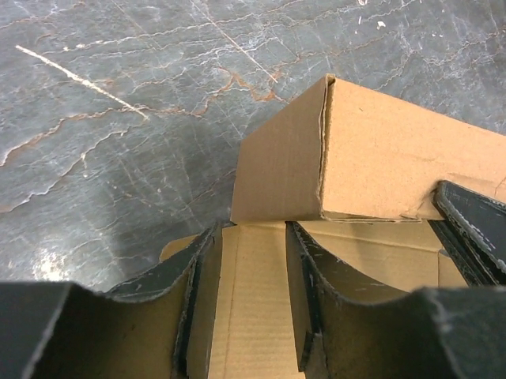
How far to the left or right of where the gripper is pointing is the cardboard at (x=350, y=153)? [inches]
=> right 1.4
